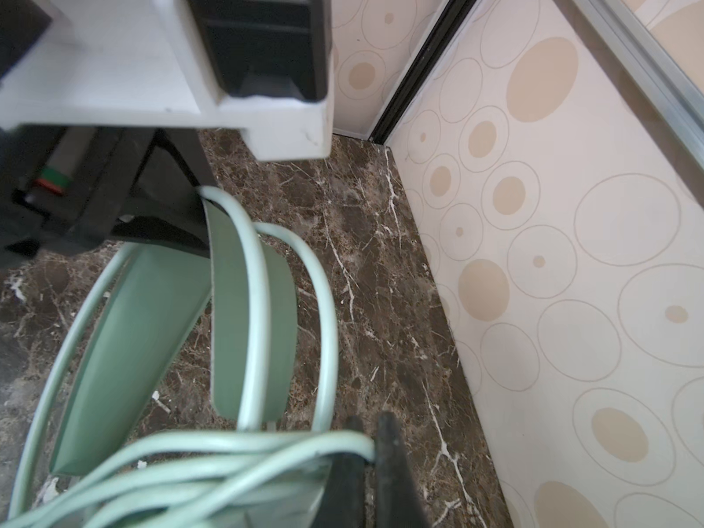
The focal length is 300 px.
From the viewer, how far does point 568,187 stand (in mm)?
391

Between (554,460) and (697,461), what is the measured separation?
16.3 cm

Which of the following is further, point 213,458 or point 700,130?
point 700,130

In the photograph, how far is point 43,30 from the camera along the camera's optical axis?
0.09m

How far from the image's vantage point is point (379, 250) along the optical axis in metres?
0.58

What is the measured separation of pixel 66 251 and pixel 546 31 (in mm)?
572

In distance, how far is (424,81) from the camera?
2.039 feet

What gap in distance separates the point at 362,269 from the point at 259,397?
45.7 cm

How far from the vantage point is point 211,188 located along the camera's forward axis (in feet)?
0.46

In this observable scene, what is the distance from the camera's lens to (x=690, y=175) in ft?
0.94

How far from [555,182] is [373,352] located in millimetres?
363

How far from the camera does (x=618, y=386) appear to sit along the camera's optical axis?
1.150ft

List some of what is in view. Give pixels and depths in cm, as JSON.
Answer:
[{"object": "back wall", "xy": [588, 274], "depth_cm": 37.5}]

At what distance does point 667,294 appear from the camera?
307mm

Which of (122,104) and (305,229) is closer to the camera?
(122,104)

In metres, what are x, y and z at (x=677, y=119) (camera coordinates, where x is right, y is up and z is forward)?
(0.323, 0.134, 0.271)

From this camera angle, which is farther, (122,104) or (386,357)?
(386,357)

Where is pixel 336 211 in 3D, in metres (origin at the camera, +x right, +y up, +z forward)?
(-0.028, 0.095, 0.571)
